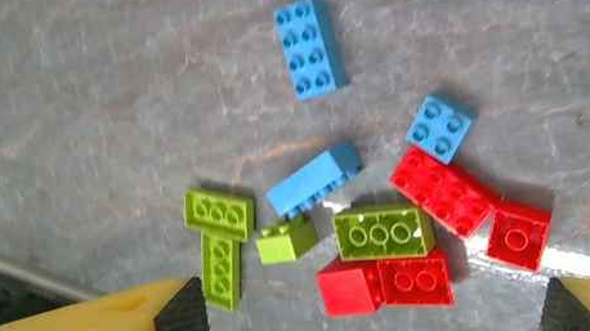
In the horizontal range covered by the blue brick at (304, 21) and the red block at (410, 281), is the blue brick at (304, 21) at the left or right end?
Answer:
Left.
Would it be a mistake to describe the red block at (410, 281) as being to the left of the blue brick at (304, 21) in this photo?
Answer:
Yes.
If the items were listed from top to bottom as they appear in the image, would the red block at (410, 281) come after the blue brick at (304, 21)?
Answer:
Yes.
